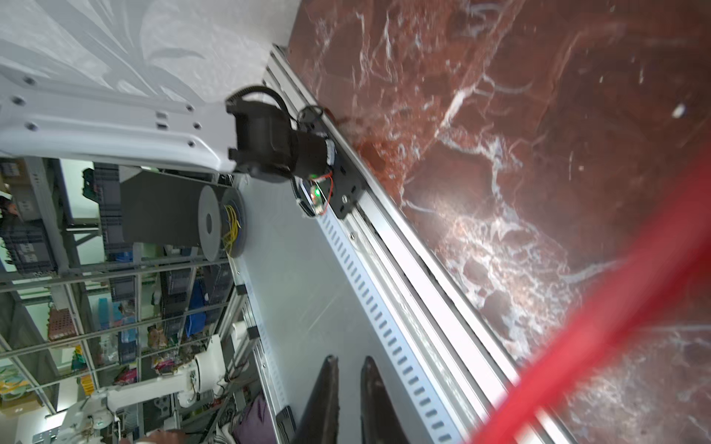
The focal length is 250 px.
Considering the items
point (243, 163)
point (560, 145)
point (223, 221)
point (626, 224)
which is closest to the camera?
point (626, 224)

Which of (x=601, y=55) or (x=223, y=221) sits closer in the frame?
(x=601, y=55)

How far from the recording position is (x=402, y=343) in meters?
0.299

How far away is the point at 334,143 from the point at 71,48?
1.537ft

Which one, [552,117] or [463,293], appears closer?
[552,117]

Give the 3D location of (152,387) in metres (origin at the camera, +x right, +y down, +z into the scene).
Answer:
(-0.563, 0.445, 0.725)

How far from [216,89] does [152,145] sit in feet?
1.277

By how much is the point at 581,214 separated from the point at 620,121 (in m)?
0.060

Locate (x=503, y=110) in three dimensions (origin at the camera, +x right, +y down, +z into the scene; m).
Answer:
(0.136, -0.092, 0.215)

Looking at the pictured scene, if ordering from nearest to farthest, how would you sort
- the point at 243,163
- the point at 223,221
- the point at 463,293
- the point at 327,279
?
the point at 463,293, the point at 243,163, the point at 327,279, the point at 223,221

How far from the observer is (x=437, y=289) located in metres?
0.267

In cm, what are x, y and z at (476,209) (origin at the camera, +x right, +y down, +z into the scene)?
(12.2, -1.2, 23.4)

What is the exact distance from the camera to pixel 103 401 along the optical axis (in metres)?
0.711

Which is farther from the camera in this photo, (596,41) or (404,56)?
(404,56)

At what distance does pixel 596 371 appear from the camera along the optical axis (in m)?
0.176

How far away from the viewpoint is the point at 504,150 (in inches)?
8.50

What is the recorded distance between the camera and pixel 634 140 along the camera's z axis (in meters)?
0.161

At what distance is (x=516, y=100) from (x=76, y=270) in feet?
10.047

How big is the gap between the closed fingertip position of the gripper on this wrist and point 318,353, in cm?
37.8

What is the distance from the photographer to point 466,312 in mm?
244

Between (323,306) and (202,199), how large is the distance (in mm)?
544

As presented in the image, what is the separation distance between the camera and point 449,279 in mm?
257

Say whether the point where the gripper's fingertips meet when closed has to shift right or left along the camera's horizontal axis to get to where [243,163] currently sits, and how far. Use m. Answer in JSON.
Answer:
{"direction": "left", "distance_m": 0.116}

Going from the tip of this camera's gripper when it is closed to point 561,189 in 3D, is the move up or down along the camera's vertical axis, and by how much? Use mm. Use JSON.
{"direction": "up", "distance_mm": 75}

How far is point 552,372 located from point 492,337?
0.044 metres

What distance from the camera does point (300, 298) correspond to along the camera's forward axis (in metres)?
0.475

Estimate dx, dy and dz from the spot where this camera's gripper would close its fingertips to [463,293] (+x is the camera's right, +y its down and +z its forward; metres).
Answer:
(0.116, 0.014, 0.152)
